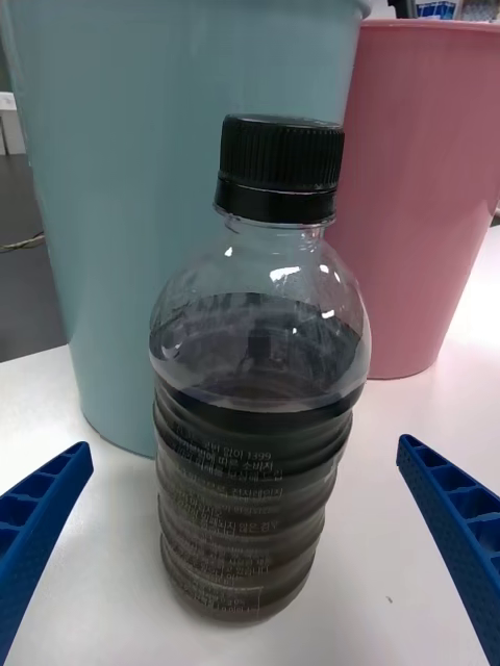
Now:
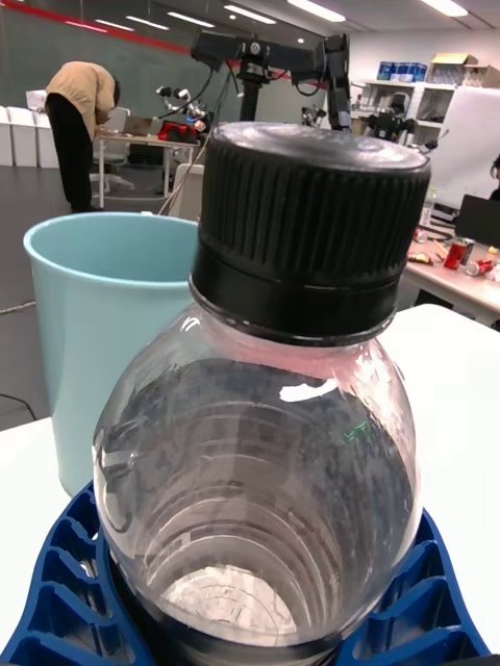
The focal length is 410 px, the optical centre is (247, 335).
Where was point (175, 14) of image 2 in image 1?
out of view
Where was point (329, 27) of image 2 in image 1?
out of view
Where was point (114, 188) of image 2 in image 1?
hidden
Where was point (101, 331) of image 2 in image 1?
[124, 92]
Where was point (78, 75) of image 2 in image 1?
hidden
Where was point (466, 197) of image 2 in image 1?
out of view
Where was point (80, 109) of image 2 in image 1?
hidden
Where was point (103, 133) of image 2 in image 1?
hidden
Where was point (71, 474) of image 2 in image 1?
[97, 400]
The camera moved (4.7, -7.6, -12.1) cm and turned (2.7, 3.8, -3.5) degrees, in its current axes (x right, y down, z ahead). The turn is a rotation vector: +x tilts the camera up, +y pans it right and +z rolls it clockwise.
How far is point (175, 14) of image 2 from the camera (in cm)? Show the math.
Same point in image 1: out of view, so can't triangulate
Depth by eye ≈ 581.8 cm
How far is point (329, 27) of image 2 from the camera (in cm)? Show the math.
Same point in image 1: out of view, so can't triangulate
Depth by eye ≈ 630.8 cm
